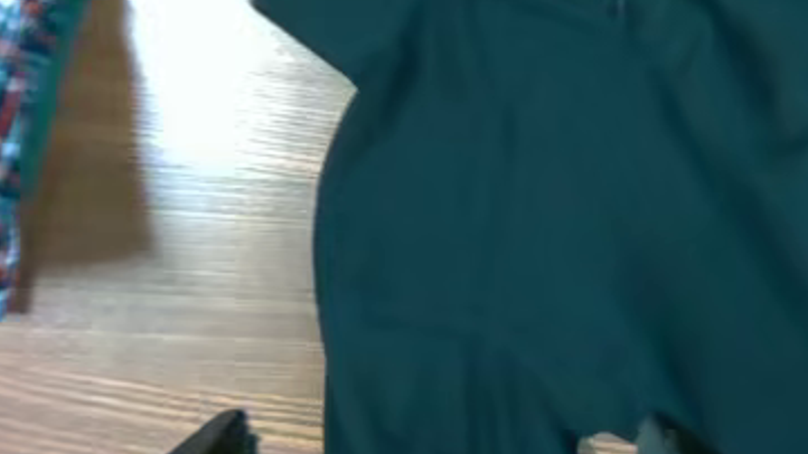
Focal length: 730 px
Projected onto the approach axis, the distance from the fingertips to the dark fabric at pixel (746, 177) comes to 273 millimeters.
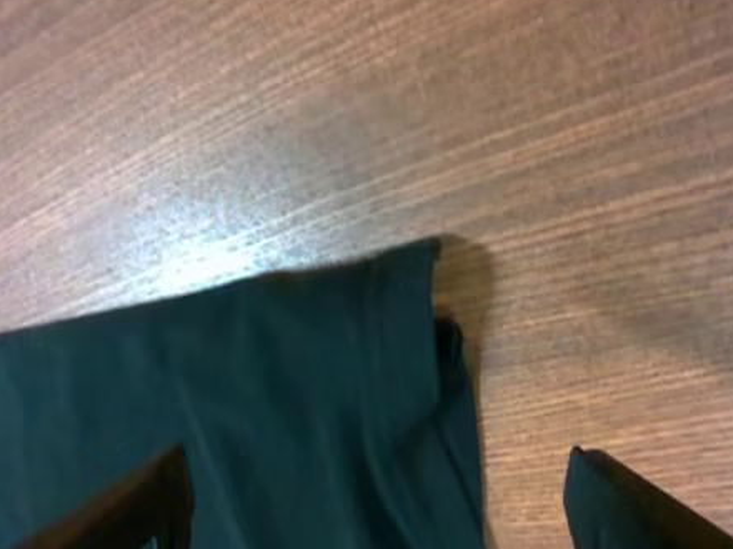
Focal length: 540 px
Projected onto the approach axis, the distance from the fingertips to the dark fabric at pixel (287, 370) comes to 91 millimeters.
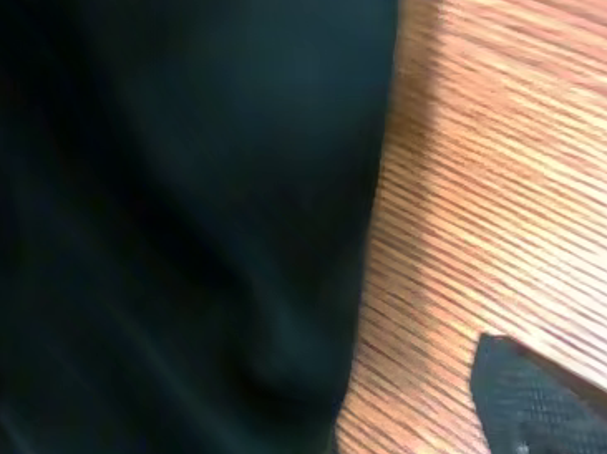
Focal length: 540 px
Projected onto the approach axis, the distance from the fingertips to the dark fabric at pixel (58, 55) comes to 82 millimeters.
